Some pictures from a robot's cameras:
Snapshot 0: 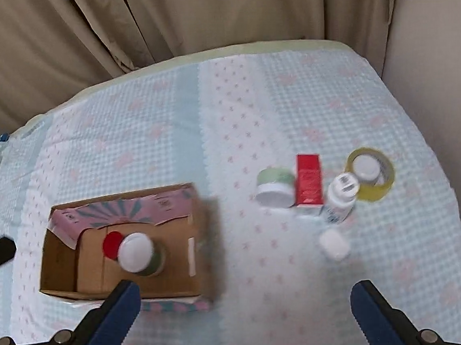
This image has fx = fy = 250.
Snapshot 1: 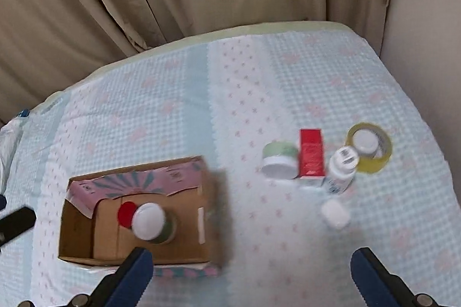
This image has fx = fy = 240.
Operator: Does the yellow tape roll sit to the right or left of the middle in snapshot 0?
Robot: right
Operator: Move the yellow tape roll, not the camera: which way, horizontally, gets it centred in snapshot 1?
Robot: left
